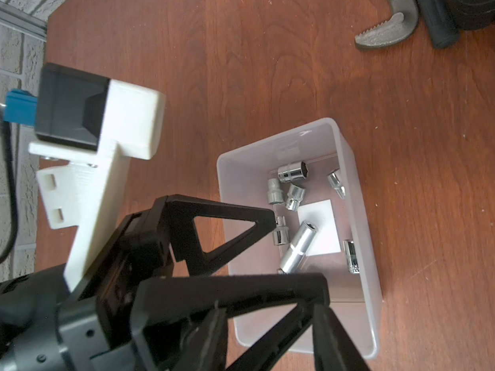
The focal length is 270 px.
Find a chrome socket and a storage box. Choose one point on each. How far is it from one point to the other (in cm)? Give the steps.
Chrome socket: pixel (291, 172), depth ≈ 25.6 cm
Storage box: pixel (246, 182), depth ≈ 25.6 cm
Difference across the image ≈ 4.4 cm
Depth difference = 25.6 − 25.6 = 0.0 cm
Distance = √(difference across the image² + depth difference²) = √(4.4² + 0.0²) = 4.4 cm
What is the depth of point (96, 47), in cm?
51.0
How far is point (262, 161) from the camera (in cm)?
26.2
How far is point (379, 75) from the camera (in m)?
0.24
